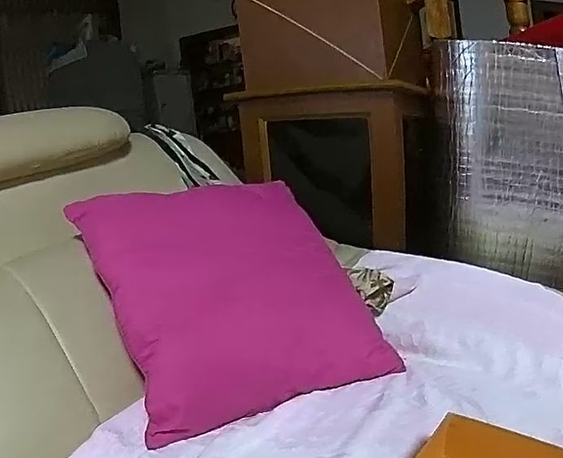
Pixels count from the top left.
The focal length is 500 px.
| range offset the point at [151, 33] behind the magenta square cushion near [234, 306] (inches) | 177.4 |
| the point at [380, 263] z distance from camera (inches) | 37.9 |
| camera range to the point at [98, 14] (inches) | 186.0 |
| viewer distance to the point at [557, 417] (inches) | 22.0 |
| farther one between the point at [6, 258] and the point at [192, 415] | point at [6, 258] |
| the magenta square cushion near [234, 306] distance from the point at [380, 263] (inches) | 16.0 |
| direct distance the point at [557, 417]–the point at [192, 415] (inches) | 19.0 |
| distance camera to the point at [55, 333] (inches) | 23.3 |
